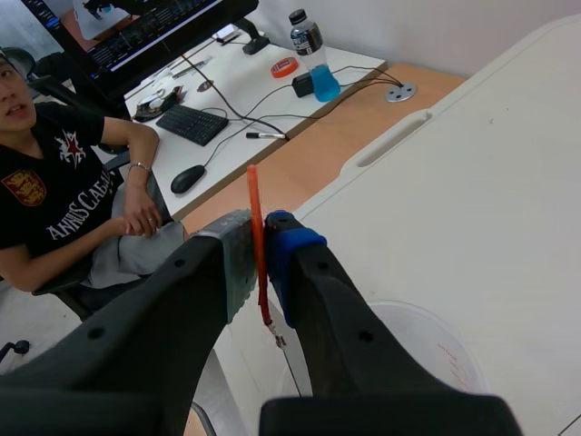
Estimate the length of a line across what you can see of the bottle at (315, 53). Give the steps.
Physical size ≈ 5.6 cm
Opposite edges: (302, 59), (324, 51)
Size in pixels = √((324 - 302)² + (59 - 51)²) = 23 px
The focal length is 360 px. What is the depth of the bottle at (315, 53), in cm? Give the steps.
Distance from the camera = focal length × physical size / size in pixels = 360 × 5.6 / 23 = 87.7 cm
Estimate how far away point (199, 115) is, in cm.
116.0
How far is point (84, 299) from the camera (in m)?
1.094
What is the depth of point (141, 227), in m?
1.013
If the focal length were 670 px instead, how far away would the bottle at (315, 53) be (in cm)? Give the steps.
Distance from the camera = focal length × physical size / size in pixels = 670 × 5.6 / 23 = 163.1 cm
